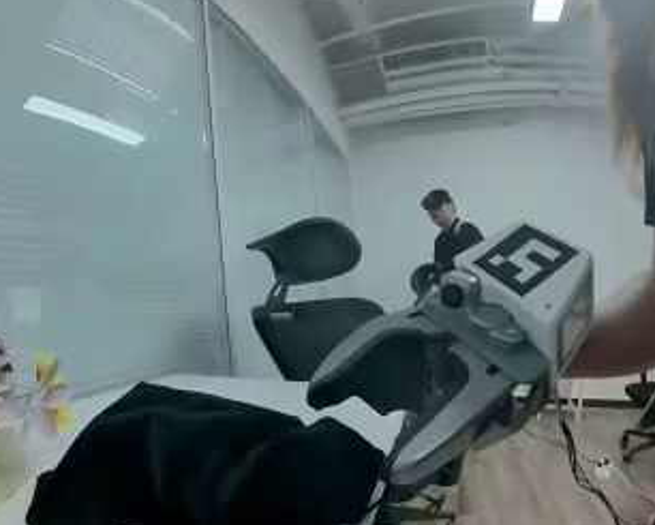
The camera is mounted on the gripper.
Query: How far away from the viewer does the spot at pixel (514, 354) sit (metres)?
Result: 0.2
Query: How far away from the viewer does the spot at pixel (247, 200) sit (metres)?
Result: 1.4
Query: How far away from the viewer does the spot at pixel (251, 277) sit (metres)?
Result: 1.3
